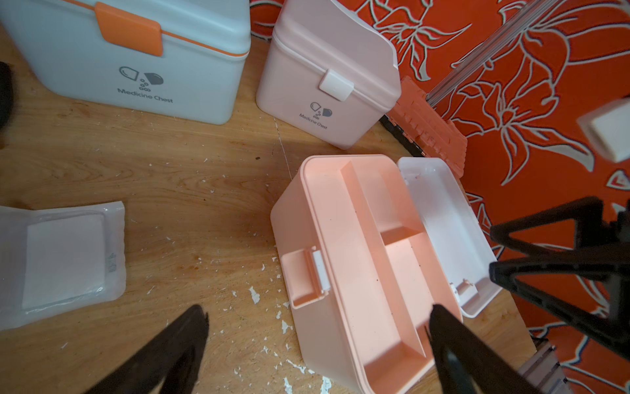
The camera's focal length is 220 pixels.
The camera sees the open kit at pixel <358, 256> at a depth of 10 inches.
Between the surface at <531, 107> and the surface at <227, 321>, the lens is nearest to the surface at <227, 321>.
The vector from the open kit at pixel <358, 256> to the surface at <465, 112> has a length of 28 inches.
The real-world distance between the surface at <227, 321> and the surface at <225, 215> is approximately 5 inches.
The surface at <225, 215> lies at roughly 12 inches from the camera.
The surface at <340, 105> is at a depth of 14 inches.
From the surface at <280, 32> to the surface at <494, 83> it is 27 inches.
